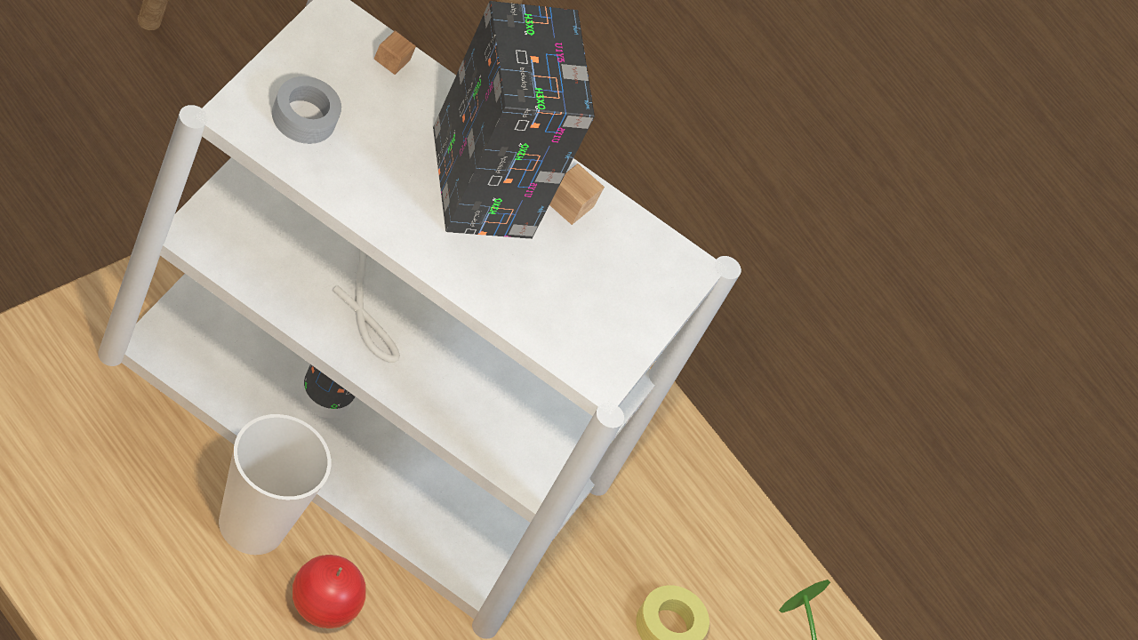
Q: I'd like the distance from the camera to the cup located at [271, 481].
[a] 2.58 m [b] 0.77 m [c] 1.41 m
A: [a] 2.58 m
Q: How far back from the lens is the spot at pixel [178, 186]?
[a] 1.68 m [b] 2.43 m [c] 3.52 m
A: [b] 2.43 m
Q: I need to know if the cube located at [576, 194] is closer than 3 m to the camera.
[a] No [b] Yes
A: [b] Yes
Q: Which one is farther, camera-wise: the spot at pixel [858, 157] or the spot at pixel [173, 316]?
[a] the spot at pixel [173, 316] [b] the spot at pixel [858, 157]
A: [b] the spot at pixel [858, 157]
